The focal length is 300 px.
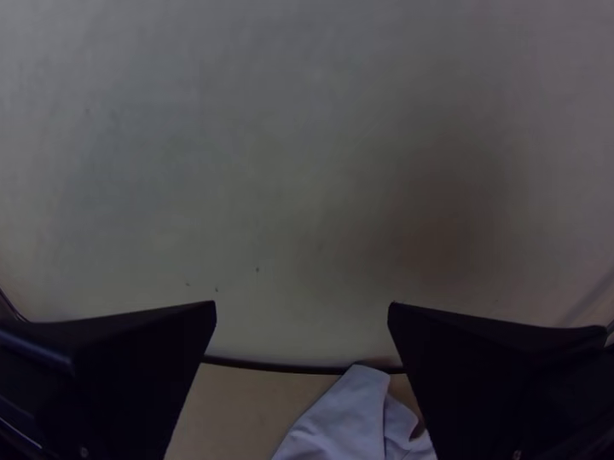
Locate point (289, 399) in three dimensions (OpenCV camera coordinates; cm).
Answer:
(-2.1, 21.2, 32.5)

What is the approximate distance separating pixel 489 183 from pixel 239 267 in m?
0.229

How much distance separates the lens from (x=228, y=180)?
7.87 inches

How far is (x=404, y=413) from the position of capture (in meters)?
0.334

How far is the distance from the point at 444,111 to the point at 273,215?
0.479ft

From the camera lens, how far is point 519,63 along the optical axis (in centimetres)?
14.4

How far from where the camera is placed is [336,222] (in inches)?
9.06

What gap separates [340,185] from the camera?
0.683 feet

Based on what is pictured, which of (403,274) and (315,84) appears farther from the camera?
(403,274)

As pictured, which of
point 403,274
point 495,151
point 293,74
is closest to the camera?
point 293,74

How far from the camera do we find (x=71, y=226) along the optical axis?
0.213 metres

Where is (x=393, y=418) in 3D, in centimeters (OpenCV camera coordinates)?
(11.8, 25.4, 32.6)

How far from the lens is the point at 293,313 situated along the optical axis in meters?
0.302

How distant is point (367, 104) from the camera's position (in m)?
0.171

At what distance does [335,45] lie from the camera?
0.146 meters

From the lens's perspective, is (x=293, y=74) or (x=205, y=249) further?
(x=205, y=249)

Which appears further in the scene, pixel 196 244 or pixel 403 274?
pixel 403 274

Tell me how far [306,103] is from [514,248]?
10.20 inches

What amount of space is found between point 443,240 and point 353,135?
0.438 ft

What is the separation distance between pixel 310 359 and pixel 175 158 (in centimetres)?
30.9

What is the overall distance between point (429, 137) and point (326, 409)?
328 mm

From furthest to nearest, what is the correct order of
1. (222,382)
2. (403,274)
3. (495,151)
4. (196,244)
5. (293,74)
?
(222,382) → (403,274) → (196,244) → (495,151) → (293,74)

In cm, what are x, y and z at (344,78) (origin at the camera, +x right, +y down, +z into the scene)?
(2.2, -9.1, 16.0)
